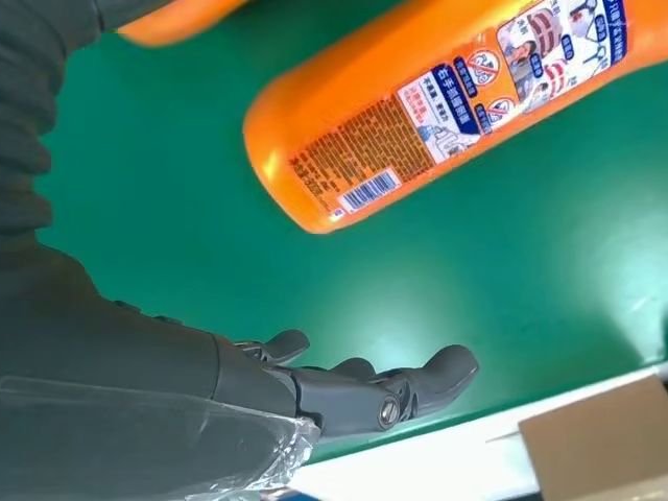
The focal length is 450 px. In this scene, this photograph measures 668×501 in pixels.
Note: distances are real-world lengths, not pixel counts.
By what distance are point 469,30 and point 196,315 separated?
34.2 cm

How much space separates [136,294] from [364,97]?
294mm

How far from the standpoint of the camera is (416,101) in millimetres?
205

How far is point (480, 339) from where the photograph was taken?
49.1cm

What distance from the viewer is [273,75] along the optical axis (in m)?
0.260

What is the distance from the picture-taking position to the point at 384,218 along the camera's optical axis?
349 millimetres

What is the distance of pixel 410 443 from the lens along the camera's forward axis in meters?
0.720

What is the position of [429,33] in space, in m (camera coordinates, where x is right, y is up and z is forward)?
(0.042, 0.095, 0.196)

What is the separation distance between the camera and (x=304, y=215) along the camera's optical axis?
24.4 cm

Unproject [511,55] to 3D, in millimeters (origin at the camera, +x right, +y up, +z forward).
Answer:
(78, 85, 193)

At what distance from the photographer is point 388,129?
0.213m

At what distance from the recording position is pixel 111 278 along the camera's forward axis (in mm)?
385

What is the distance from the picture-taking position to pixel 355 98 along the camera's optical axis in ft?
0.682

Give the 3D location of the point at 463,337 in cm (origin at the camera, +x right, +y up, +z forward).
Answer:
(14.3, -9.6, 48.4)
